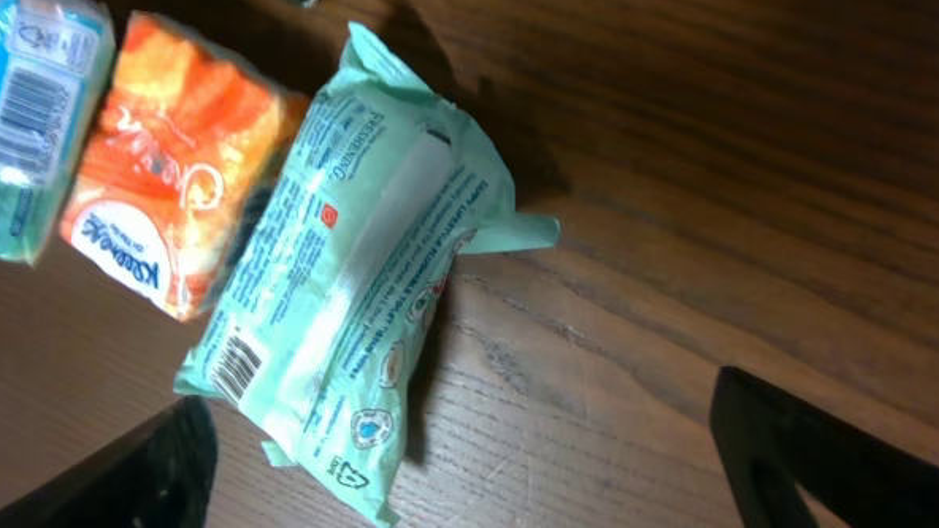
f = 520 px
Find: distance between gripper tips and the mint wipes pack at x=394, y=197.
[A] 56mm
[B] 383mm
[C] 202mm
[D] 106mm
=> A
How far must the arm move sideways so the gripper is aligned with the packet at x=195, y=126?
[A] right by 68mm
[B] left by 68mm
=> B
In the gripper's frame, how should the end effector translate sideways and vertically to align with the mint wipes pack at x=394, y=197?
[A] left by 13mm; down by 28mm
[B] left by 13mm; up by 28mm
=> B
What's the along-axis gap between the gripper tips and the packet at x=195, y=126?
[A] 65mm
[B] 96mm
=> A
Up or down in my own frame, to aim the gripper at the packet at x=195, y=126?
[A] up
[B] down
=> A
